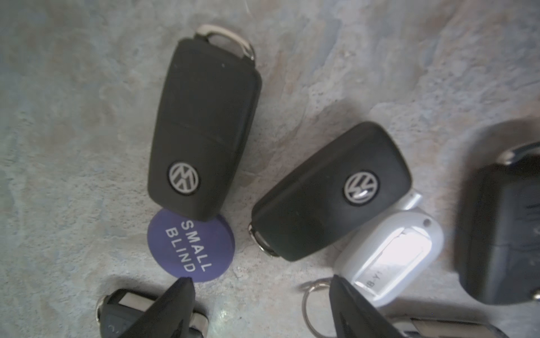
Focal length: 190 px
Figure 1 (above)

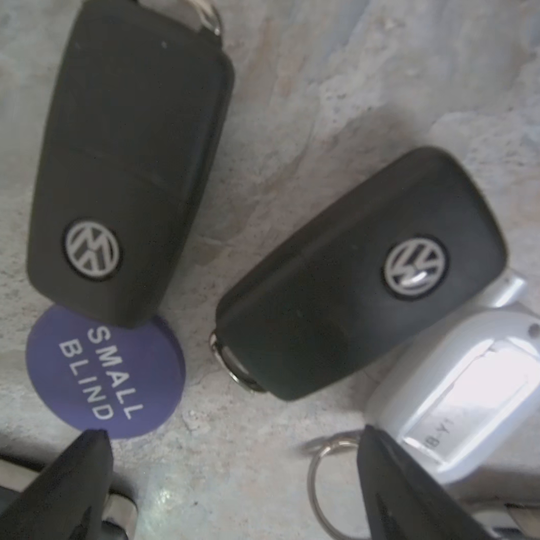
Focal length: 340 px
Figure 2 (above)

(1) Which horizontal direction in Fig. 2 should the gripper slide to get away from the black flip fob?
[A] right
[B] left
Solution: [B] left
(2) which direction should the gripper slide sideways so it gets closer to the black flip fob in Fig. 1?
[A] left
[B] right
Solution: [B] right
